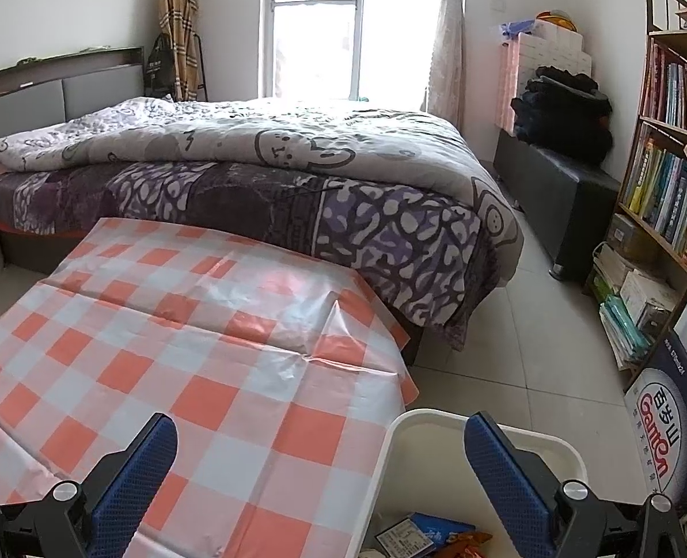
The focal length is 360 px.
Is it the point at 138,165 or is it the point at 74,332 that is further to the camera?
the point at 138,165

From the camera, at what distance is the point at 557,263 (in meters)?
1.128

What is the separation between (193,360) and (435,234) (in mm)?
411

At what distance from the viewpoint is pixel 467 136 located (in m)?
2.320

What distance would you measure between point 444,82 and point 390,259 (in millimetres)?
2073

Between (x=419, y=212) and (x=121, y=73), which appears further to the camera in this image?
(x=121, y=73)

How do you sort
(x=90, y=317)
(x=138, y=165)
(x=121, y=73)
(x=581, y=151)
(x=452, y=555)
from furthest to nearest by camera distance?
1. (x=121, y=73)
2. (x=581, y=151)
3. (x=138, y=165)
4. (x=90, y=317)
5. (x=452, y=555)

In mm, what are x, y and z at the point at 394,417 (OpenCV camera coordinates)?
(53, 140, 340)

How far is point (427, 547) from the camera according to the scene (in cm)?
34.4

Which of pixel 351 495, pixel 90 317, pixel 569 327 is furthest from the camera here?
pixel 569 327

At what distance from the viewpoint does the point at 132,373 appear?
34.4cm

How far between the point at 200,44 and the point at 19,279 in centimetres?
237.0

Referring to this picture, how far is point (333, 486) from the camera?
0.264 m

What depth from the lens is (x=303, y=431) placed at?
310 millimetres

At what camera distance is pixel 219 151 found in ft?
2.327

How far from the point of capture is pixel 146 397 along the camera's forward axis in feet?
1.051

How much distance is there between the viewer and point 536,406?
675 millimetres

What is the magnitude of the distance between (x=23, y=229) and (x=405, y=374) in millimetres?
1251

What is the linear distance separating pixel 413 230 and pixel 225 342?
346 mm

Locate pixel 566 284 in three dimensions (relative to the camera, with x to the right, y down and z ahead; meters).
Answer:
(0.843, -0.004, 1.151)

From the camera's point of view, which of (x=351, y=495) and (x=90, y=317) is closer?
(x=351, y=495)

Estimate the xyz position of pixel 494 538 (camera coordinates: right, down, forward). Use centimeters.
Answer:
(23.1, 36.7, 38.0)

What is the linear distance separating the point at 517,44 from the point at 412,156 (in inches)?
65.03
